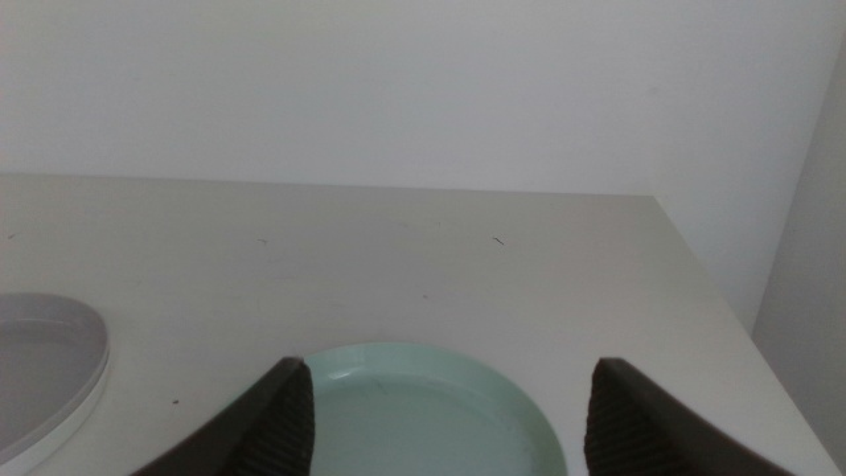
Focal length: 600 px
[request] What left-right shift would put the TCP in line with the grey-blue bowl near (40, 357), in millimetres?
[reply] To be in line with the grey-blue bowl near (40, 357), the fingertips should slide 253 millimetres to the left.
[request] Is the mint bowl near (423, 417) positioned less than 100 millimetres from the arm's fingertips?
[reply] No.
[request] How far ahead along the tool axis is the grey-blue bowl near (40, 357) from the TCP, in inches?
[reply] Only counting the approach direction, the grey-blue bowl near (40, 357) is forward of the fingertip plane by 9.2 inches.
